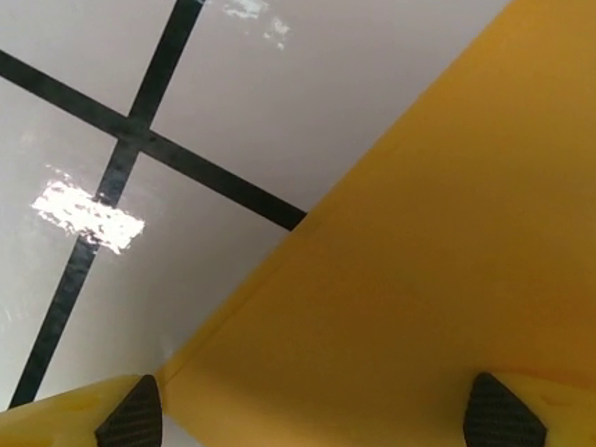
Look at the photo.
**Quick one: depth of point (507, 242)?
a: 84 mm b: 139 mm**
a

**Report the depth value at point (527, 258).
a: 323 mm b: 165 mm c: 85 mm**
c

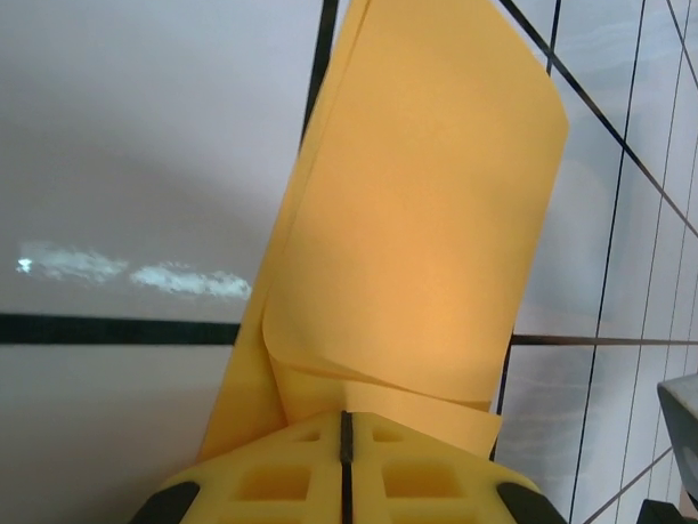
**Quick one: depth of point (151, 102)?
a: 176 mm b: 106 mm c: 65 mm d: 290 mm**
c

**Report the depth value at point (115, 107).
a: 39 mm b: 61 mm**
b

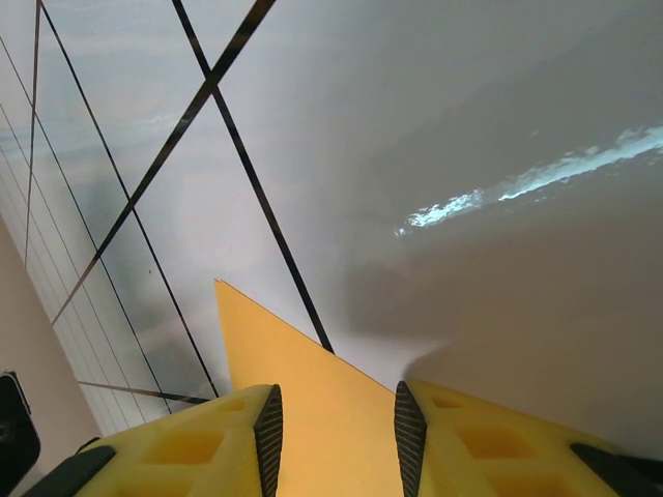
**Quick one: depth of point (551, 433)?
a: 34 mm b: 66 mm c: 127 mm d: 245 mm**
b

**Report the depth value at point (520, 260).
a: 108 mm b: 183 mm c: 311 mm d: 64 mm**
d

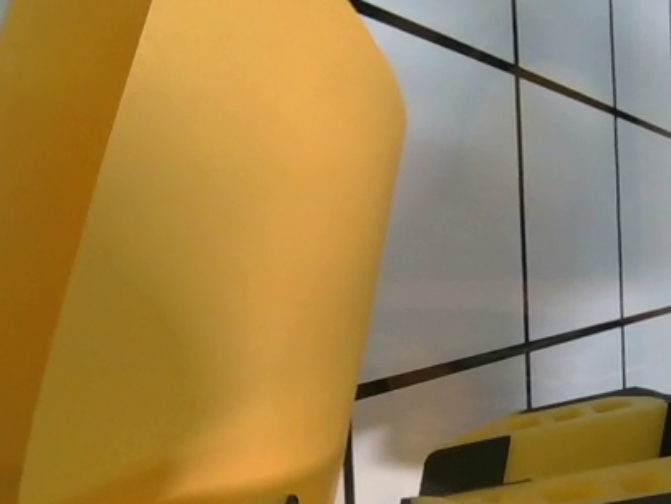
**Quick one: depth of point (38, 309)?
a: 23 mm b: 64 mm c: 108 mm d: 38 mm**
c

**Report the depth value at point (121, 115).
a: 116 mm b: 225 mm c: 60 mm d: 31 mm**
a

